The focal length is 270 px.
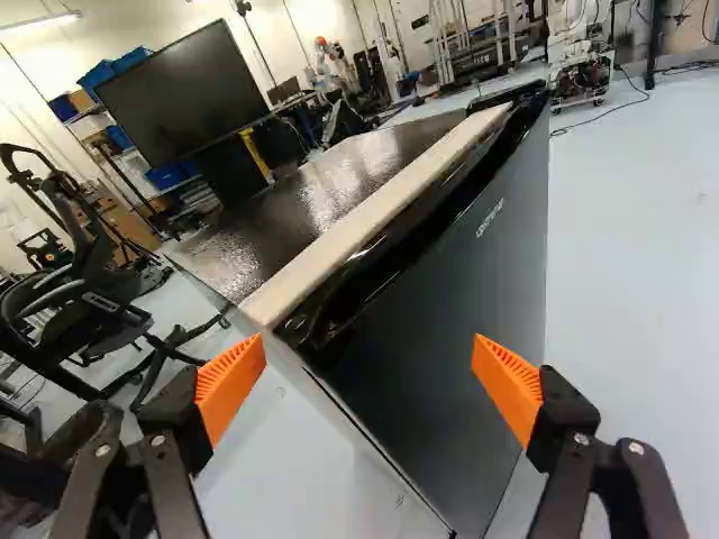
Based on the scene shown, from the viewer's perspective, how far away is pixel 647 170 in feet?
4.78

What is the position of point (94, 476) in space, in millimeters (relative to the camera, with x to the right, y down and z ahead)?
(-94, 67, 87)

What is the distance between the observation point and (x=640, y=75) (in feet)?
8.38

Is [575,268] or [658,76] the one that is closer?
[575,268]

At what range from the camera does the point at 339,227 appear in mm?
247

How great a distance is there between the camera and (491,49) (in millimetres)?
4779

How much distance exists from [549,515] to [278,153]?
15.061ft

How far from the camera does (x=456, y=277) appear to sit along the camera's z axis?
0.845 feet

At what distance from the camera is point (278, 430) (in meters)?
0.97

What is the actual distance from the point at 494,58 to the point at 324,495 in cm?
667.3

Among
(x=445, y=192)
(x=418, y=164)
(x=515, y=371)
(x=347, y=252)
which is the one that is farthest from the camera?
(x=418, y=164)

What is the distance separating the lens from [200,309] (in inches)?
79.69

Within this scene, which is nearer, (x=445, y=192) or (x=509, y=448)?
(x=445, y=192)

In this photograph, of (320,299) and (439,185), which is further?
(439,185)

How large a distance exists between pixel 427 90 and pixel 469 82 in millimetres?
1235

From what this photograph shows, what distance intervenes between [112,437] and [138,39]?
5.80m

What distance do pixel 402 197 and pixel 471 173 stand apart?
8.9cm

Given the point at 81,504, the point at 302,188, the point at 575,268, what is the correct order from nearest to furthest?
the point at 81,504 → the point at 302,188 → the point at 575,268

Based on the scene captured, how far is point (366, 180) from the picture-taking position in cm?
32.8

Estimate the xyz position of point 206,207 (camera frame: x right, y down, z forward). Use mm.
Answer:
(-2479, -1110, 4007)

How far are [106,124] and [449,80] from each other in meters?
5.62

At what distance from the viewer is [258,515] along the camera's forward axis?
0.77 meters

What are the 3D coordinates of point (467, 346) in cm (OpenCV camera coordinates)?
(11.1, 7.5, 30.8)
